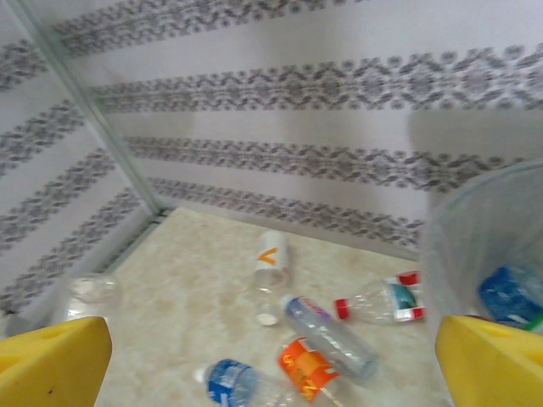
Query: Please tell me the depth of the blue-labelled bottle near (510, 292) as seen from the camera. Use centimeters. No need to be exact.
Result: 37 cm
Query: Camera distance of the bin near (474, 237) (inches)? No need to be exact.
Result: 14 in
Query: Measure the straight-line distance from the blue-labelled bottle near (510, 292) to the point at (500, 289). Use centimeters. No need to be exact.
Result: 1 cm
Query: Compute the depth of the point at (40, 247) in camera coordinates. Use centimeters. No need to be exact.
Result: 78 cm
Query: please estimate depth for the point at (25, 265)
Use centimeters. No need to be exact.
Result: 76 cm
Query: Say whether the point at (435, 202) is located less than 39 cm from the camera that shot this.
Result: no
